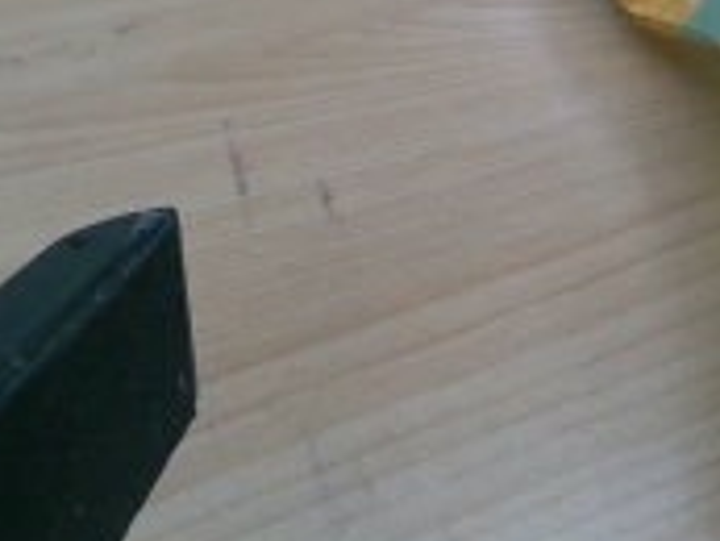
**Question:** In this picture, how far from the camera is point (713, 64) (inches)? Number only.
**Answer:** 10.1

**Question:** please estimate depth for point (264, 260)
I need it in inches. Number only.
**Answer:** 9.1

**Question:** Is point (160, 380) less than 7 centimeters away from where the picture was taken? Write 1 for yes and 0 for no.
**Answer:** 0

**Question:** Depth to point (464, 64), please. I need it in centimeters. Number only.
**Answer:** 26.5

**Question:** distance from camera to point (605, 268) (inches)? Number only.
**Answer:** 8.6

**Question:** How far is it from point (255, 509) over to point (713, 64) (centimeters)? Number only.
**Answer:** 17.9

